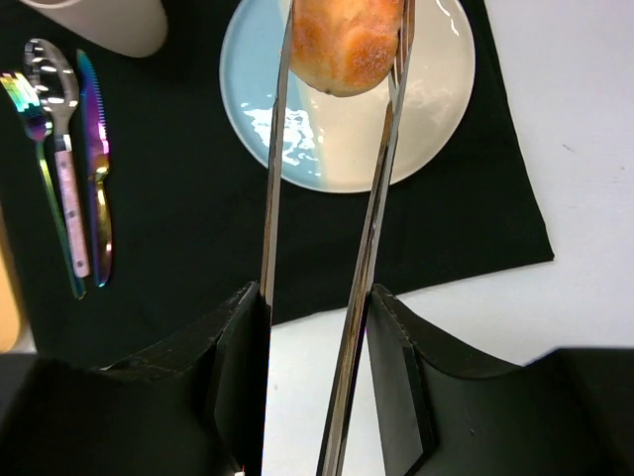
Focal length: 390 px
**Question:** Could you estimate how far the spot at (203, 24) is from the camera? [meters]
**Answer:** 0.343 meters, roughly.

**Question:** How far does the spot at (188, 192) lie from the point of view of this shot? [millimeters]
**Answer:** 347 millimeters from the camera.

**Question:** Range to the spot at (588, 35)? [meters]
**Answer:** That's 0.315 meters.

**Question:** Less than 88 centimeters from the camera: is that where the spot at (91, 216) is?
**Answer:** Yes

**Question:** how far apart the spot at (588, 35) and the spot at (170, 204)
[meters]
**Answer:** Around 0.379 meters, point to point.

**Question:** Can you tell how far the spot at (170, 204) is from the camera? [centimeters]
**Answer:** 34.9 centimeters from the camera.

